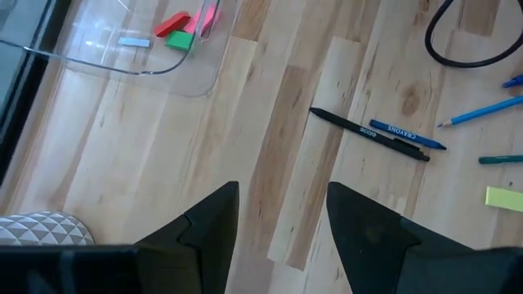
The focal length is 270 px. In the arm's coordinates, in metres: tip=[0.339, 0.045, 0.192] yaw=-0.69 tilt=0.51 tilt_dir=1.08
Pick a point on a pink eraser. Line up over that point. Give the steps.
Pink eraser: at (189, 28)
Going straight down, the gripper lands at: (292, 190)
Gap right in the picture ≈ -0.125 m
Gap up in the picture ≈ 0.205 m
Picture right, in the arm's axes = (cos(yaw), sin(yaw)) = (cos(-0.69), sin(-0.69)) = (0.771, -0.637)
Picture up, in the arm's axes = (-sin(yaw), cos(yaw)) = (0.637, 0.771)
Move = gap right × picture right + gap up × picture up = -0.125 × (0.771, -0.637) + 0.205 × (0.637, 0.771) = (0.034, 0.238) m
Goal = tip + move = (0.339, 0.045) + (0.034, 0.238) = (0.373, 0.283) m
Distance to move = √(0.034² + 0.238²) = 0.240 m
Lined up before moving (within 0.02 m)? 0.240 ≥ 0.02, so no
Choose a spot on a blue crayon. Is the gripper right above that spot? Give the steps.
Blue crayon: at (409, 135)
Going straight down, the gripper lands at: (292, 190)
Gap right in the picture ≈ 0.133 m
Gap up in the picture ≈ 0.059 m
Picture right, in the arm's axes = (cos(yaw), sin(yaw)) = (cos(-0.69), sin(-0.69)) = (0.771, -0.637)
Picture up, in the arm's axes = (-sin(yaw), cos(yaw)) = (0.637, 0.771)
Move = gap right × picture right + gap up × picture up = 0.133 × (0.771, -0.637) + 0.059 × (0.637, 0.771) = (0.140, -0.039) m
Goal = tip + move = (0.339, 0.045) + (0.140, -0.039) = (0.479, 0.006) m
Distance to move = √(0.140² + (-0.039)²) = 0.145 m
Lined up (within 0.02 m)? 0.145 ≥ 0.02, so no
